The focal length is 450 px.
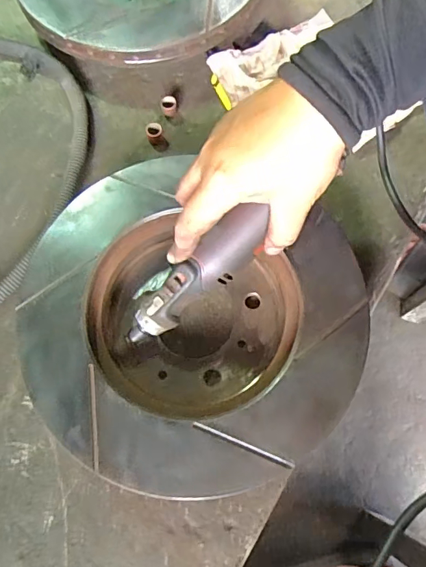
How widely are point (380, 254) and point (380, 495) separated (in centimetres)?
32.5

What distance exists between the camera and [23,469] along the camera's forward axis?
339 mm

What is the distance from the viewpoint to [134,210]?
1.171 ft

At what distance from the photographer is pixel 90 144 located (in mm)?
432

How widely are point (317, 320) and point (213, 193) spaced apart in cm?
12.7

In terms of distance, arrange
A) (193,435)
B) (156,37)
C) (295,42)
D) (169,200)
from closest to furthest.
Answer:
(193,435), (169,200), (156,37), (295,42)

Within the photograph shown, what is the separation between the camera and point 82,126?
435 mm

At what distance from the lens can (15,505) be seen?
33.3cm

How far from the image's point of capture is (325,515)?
53.3cm

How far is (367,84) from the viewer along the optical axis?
0.777 ft

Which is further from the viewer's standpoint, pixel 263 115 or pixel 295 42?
pixel 295 42

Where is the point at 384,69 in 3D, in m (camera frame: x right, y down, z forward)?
(0.089, -0.112, 0.235)

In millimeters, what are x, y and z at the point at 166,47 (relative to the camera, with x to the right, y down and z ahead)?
(-43, -217, 413)

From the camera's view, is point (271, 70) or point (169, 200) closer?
point (169, 200)

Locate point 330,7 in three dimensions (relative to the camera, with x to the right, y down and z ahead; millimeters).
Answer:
(123, -291, 474)

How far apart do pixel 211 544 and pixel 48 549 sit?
117 mm

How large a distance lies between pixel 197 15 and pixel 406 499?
581 millimetres

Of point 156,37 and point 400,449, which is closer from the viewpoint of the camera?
point 156,37

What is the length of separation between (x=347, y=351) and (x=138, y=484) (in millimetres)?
169

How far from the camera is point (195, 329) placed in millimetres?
373

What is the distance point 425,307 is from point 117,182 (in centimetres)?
40.4

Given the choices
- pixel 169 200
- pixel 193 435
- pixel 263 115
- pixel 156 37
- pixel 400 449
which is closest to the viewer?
pixel 263 115

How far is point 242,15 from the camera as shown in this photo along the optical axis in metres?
0.428
